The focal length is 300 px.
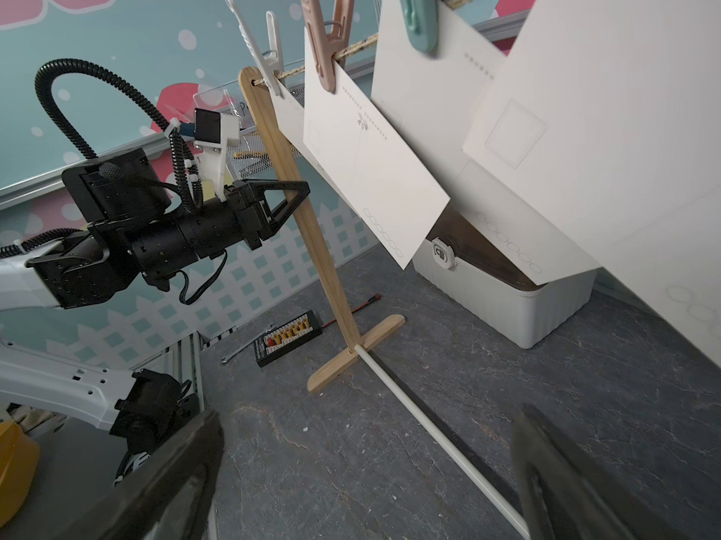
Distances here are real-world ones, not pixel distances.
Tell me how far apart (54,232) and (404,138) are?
15.13 inches

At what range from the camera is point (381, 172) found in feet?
0.714

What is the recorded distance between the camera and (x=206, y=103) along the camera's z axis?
0.599 meters

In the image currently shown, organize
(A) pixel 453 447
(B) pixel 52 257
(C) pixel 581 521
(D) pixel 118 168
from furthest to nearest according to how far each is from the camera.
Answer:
(A) pixel 453 447 > (B) pixel 52 257 > (D) pixel 118 168 > (C) pixel 581 521

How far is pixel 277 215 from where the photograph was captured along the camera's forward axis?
1.239 feet

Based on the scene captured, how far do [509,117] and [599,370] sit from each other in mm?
474

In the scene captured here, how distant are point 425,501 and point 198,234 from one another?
407 millimetres

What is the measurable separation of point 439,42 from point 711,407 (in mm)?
534

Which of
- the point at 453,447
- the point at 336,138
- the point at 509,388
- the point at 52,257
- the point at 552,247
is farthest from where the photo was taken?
the point at 509,388

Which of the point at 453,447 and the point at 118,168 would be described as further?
the point at 453,447

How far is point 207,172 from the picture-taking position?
322 millimetres

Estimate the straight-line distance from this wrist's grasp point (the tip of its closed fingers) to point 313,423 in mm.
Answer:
456

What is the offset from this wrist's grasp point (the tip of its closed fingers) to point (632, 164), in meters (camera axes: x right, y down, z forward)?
(0.096, -0.084, 0.010)

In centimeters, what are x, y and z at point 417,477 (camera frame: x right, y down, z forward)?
(7.5, 25.6, 40.8)

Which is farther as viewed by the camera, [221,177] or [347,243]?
[347,243]

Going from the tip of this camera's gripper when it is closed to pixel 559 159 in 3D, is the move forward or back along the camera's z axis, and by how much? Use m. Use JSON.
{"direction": "forward", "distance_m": 0.028}

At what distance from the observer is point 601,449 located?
378mm

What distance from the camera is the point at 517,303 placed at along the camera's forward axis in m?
0.446

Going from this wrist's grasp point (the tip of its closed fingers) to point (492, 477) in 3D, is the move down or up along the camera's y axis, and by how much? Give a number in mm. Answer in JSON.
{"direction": "down", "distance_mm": 195}

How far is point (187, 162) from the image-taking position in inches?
11.79

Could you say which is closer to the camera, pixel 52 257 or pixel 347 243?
pixel 52 257

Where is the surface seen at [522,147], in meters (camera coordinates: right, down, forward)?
(0.073, -0.052, 0.134)

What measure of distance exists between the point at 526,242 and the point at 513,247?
0.039 ft

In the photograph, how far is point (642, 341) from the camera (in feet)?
1.516

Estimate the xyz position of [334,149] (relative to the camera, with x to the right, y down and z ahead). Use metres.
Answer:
(-0.021, -0.093, 0.247)

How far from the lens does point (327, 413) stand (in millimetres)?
511

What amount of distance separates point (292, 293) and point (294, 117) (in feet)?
2.093
